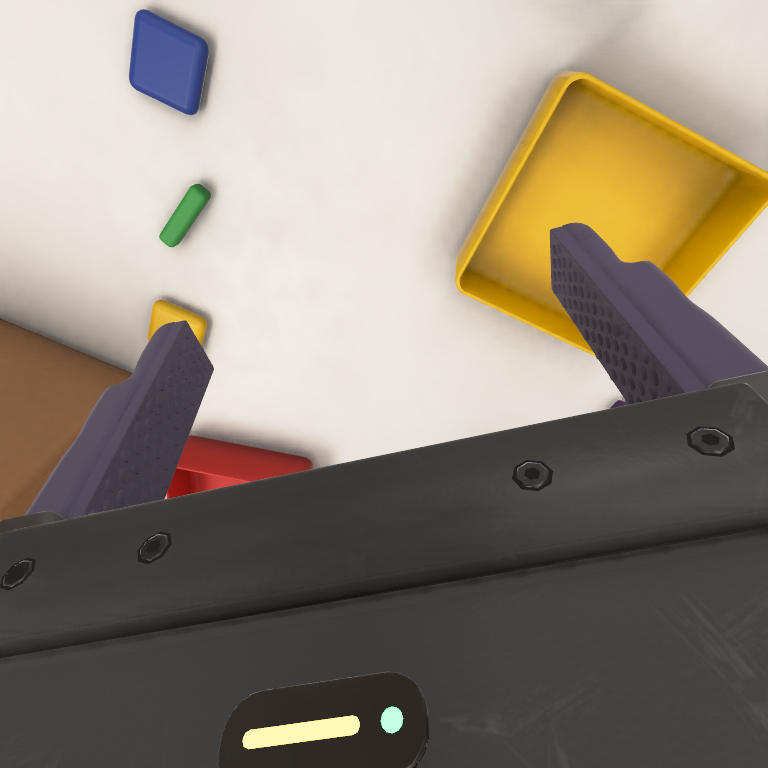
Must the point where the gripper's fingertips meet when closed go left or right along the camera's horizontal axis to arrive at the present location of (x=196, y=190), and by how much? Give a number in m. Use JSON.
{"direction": "left", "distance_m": 0.133}

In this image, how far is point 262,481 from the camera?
0.070 m

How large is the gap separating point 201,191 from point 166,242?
0.052 m

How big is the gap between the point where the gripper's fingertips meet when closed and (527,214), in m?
0.243

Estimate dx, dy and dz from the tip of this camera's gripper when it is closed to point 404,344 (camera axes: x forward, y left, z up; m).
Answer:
(0.270, -0.023, 0.009)

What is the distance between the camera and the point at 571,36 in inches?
11.48

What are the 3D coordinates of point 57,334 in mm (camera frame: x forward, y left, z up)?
(465, 311, 47)

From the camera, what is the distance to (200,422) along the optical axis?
1.648ft

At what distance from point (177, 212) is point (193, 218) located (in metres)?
0.012

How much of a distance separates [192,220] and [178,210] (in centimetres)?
1.2

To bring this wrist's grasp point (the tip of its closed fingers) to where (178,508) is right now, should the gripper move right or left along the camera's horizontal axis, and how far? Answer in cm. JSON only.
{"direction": "left", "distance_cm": 2.5}

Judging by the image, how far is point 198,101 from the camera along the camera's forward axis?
13.01 inches

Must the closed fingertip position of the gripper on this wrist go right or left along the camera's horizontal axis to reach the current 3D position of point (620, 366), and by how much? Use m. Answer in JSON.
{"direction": "right", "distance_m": 0.056}

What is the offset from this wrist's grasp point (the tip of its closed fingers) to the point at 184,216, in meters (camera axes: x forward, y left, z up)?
(0.218, 0.146, 0.102)

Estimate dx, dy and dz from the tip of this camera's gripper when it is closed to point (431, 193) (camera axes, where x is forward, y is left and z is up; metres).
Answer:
(0.200, -0.039, 0.112)

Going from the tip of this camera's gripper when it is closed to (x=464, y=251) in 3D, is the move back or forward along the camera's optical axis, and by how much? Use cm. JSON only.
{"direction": "forward", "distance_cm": 19.1}

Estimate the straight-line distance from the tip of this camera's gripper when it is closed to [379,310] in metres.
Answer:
0.258

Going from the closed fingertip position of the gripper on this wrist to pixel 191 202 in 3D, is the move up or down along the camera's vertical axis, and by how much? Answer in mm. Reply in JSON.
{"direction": "up", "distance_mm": 110}

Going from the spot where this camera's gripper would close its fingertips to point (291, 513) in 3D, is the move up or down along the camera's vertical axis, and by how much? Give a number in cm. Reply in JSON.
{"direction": "down", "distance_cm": 4.2}

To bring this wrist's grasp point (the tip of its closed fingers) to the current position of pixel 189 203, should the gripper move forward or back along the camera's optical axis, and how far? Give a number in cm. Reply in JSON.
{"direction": "forward", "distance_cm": 21.2}
